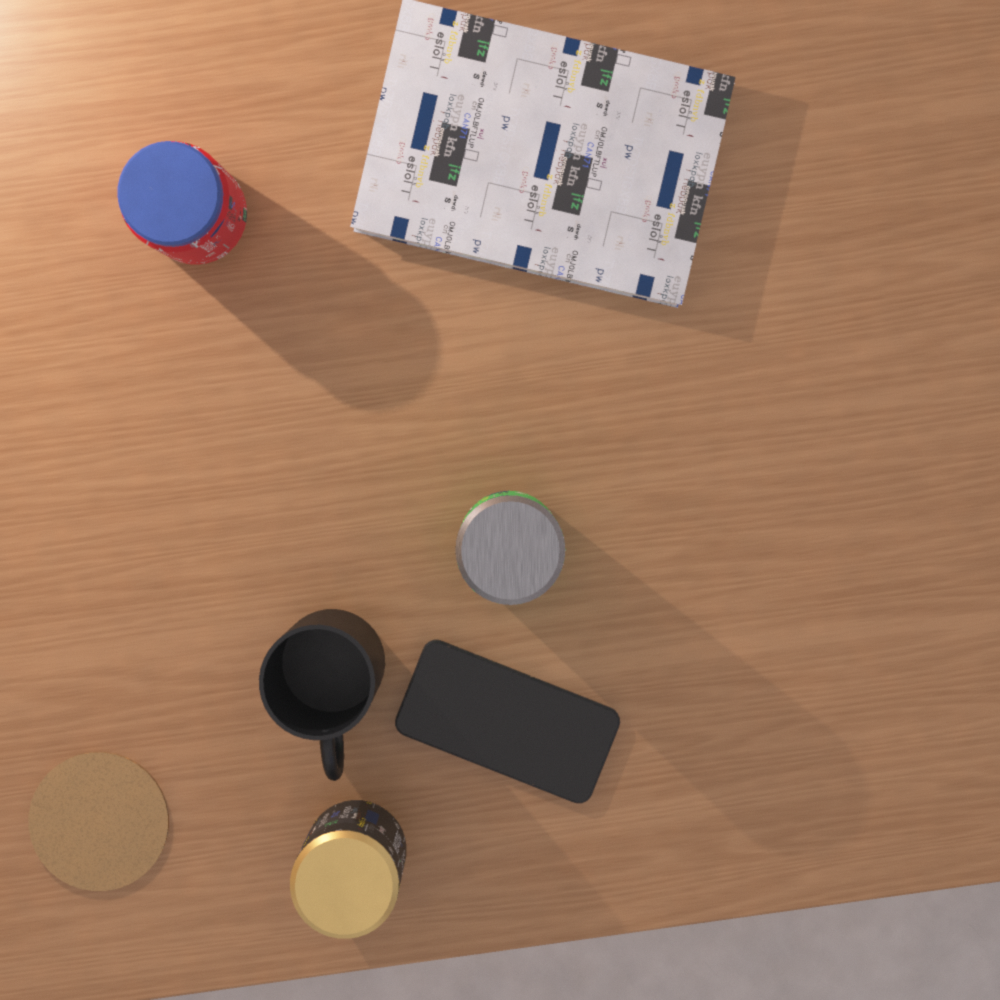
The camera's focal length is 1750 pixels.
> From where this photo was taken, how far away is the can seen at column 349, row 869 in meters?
The camera is 1.18 m from the can seen at column 349, row 869.
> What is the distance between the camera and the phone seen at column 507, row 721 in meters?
1.28 m, roughly.
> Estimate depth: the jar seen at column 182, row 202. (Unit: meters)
Roughly 1.17 m.
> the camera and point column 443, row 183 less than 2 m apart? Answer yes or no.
Yes.
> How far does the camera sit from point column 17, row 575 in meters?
It's roughly 1.29 m from the lens.
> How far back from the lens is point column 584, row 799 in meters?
The depth is 1.28 m.
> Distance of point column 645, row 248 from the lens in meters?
I'd estimate 1.25 m.
